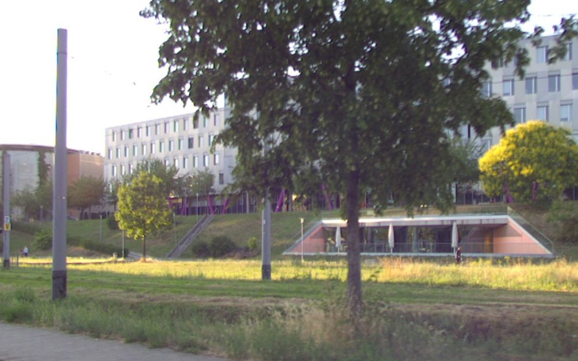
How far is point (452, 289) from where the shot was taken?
1705 cm

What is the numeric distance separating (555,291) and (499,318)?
739cm

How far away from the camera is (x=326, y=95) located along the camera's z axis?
24.2ft

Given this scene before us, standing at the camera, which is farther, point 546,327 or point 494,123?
point 546,327

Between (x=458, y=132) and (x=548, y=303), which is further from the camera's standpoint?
(x=548, y=303)

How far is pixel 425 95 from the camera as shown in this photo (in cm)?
655

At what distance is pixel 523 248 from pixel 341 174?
5717 cm

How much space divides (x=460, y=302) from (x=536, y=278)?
10.0m

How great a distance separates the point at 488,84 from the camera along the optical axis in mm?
6672

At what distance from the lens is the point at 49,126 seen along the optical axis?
49.3 feet

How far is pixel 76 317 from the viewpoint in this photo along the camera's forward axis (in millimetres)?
11245

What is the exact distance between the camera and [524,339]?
962 cm

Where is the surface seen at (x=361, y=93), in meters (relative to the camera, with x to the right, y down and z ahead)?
(0.75, -0.88, 6.53)

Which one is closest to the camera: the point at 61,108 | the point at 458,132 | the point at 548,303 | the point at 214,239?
the point at 458,132

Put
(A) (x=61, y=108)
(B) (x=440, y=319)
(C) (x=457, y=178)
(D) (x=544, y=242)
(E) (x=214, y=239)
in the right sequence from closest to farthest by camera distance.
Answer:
(C) (x=457, y=178) < (B) (x=440, y=319) < (A) (x=61, y=108) < (D) (x=544, y=242) < (E) (x=214, y=239)

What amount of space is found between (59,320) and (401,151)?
6289mm

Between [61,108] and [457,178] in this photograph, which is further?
[61,108]

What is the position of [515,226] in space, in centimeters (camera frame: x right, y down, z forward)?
(2290, 453, 6278)

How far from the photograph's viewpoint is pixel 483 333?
32.9 feet

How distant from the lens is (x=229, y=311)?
12040mm

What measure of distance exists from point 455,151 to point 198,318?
500 cm

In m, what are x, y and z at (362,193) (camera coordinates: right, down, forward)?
(1.19, 0.21, 9.97)

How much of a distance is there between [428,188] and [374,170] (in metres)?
1.28
